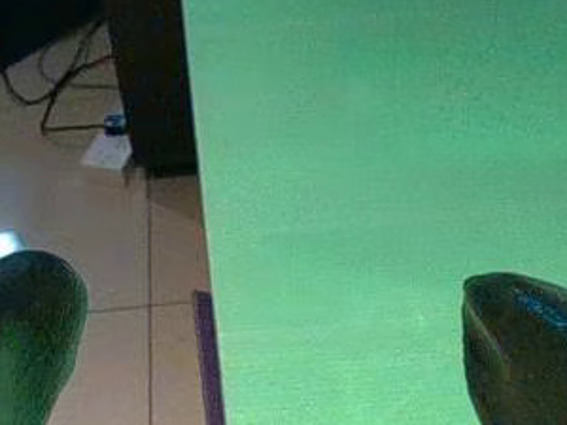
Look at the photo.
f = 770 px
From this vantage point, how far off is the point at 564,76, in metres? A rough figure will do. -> 0.45 m.
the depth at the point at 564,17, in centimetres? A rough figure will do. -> 50 cm.
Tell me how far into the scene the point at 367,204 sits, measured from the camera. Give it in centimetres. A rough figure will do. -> 37 cm.
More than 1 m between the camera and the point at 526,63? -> No.
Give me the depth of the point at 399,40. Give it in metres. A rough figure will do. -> 0.48 m.
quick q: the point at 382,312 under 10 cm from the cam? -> No.
